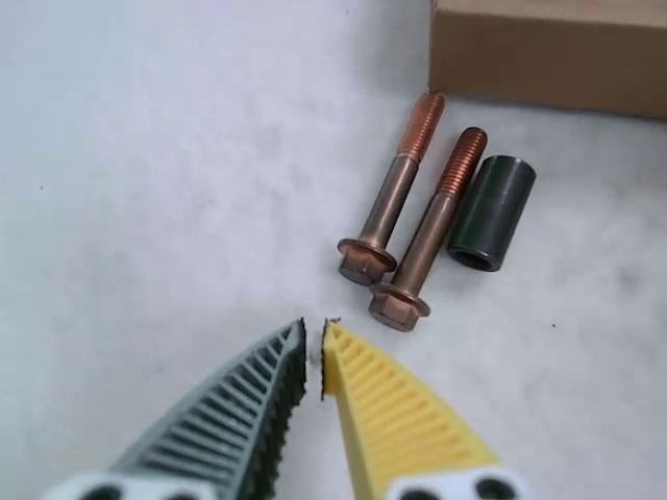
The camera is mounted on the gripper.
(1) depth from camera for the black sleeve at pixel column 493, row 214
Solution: 5.7 in
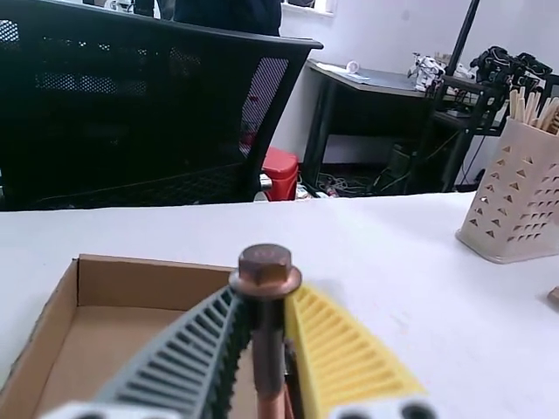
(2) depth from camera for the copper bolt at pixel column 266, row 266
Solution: 4.4 in
